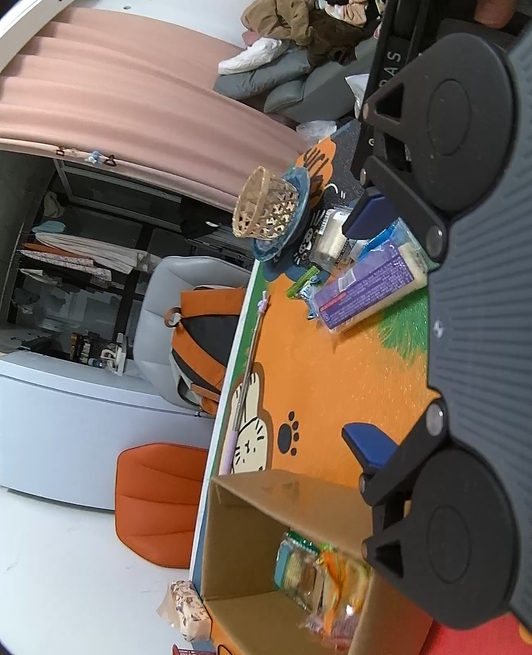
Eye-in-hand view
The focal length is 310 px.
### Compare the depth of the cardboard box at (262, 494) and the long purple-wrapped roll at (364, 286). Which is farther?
the long purple-wrapped roll

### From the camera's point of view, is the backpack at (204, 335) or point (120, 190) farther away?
point (120, 190)

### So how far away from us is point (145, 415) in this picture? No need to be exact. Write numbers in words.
one thousand fourteen millimetres

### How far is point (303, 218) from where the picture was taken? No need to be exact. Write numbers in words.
four hundred four millimetres

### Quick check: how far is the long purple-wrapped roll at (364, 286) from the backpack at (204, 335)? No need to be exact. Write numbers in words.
five hundred eighty-nine millimetres

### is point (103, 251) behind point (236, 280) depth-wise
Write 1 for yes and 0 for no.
1

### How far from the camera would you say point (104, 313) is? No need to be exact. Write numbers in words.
two thousand eight hundred sixty-eight millimetres

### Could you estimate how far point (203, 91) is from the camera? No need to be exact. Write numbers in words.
one thousand four hundred forty-nine millimetres

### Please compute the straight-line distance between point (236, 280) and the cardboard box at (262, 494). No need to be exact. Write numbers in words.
six hundred fifty-nine millimetres

